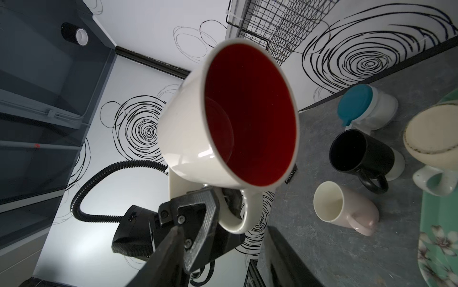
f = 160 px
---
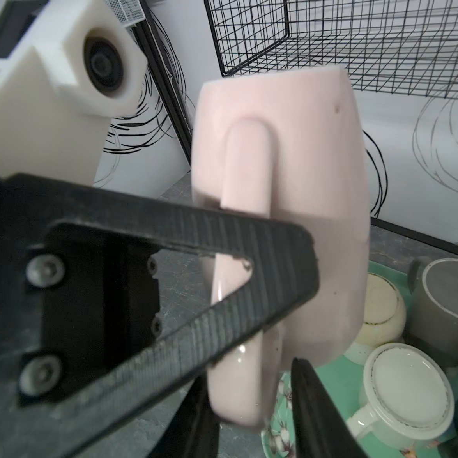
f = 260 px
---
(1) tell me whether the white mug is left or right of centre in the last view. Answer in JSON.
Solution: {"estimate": "right"}
